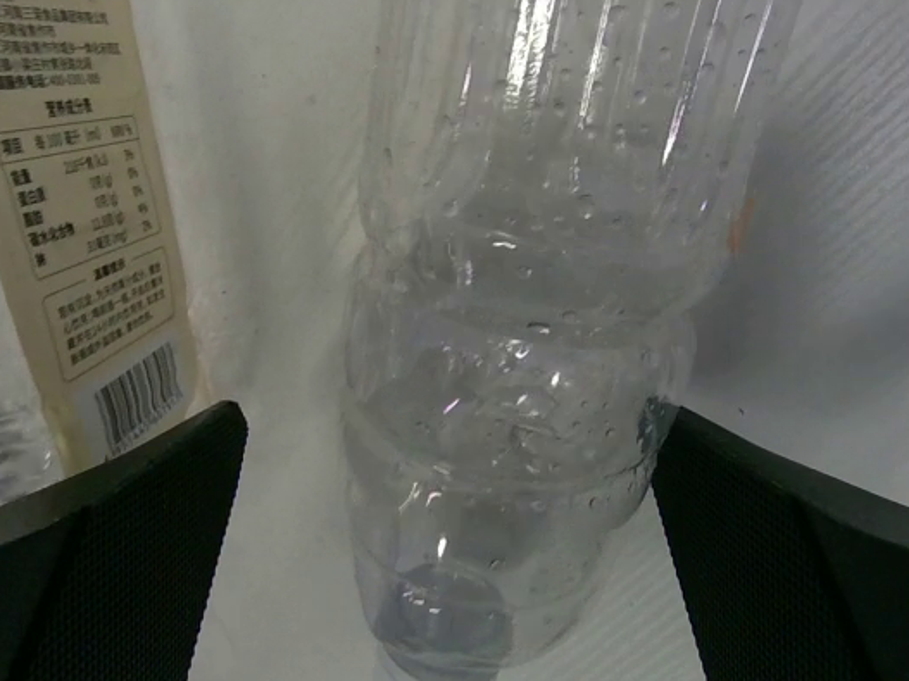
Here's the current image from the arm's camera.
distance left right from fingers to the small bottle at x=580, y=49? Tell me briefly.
Something like 27 mm to the right.

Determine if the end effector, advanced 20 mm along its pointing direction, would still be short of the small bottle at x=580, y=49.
Yes

